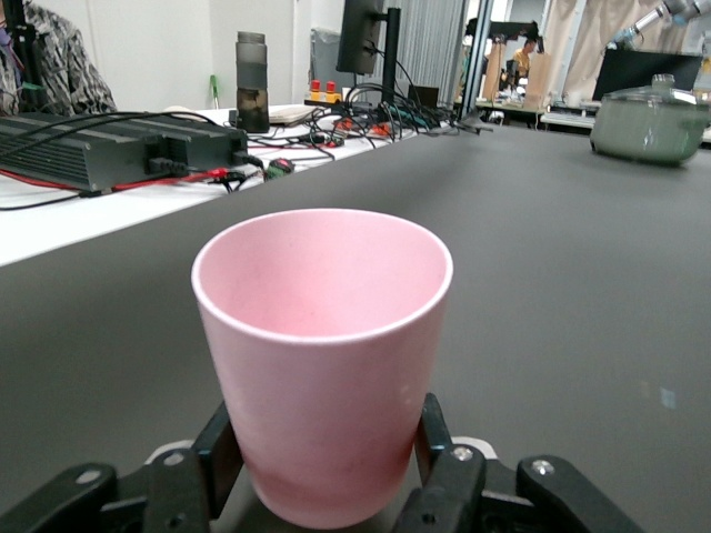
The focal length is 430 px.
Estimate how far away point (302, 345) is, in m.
0.09
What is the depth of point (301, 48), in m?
2.51
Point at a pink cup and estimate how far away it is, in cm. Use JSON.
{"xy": [322, 300], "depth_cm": 15.8}
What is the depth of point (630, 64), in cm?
259.7
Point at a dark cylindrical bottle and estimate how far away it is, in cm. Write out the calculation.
Position in the image: (250, 49)
Edge pixels: (237, 82), (267, 81)
Apparent span = √((267 − 237)² + (82 − 81)²) = 30 px
Real span ≈ 6.7 cm
Depth = focal length × real span ÷ apparent span = 430 × 6.7 ÷ 30 = 96.0 cm
